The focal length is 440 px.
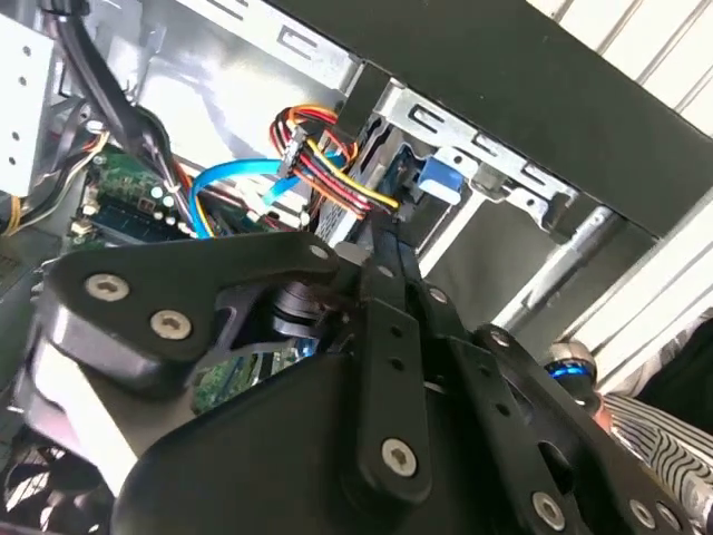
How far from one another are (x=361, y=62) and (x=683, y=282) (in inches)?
15.90

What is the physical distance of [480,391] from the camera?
0.09 m

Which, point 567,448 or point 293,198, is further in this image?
point 293,198

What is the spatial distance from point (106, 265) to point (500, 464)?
7.3 centimetres

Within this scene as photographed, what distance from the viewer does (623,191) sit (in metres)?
0.16

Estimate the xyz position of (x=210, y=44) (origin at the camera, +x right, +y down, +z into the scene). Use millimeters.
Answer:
(-93, -142, 282)

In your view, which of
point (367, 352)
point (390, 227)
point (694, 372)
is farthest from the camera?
point (694, 372)

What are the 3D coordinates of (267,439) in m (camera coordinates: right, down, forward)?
(-0.013, 0.025, 0.064)

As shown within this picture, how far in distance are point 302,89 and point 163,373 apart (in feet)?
0.88

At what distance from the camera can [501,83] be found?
0.14 meters

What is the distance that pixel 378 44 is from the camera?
12.8 centimetres

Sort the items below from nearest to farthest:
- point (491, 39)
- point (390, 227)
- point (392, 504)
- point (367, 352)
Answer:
point (392, 504), point (367, 352), point (491, 39), point (390, 227)

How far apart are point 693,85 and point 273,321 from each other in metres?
0.36

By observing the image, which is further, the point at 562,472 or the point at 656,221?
the point at 656,221

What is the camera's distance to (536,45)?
5.09 inches

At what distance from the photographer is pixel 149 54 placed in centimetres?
23.0

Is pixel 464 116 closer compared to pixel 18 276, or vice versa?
pixel 464 116

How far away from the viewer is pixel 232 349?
9.8 centimetres

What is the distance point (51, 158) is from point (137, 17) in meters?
0.09

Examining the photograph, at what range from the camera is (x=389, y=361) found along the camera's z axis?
81mm

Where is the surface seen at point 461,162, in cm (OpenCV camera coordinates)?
(4.0, -3.8, 16.4)

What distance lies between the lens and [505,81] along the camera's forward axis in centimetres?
13.5

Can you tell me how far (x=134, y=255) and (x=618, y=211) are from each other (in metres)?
0.16
